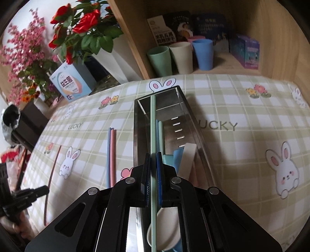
Along the camera's viewing axis, the pink chopstick @ x=112, y=155 is 22.3 cm out.
Pixel x=203, y=86 appears at a camera distance of 26.7 cm.
Subtracting the depth of the steel utensil tray @ x=139, y=116 from that of the blue box @ x=70, y=85 gives 30.7 cm.
Depth-wise, of pixel x=93, y=135 and pixel x=148, y=66, the nearer is pixel x=93, y=135.
Pixel x=52, y=112 appears at a camera distance of 75.5 cm.
The range from the camera to pixel x=74, y=102 is 52.0 cm.
The distance between the camera and pixel x=62, y=81 comes out to 50.8 cm.
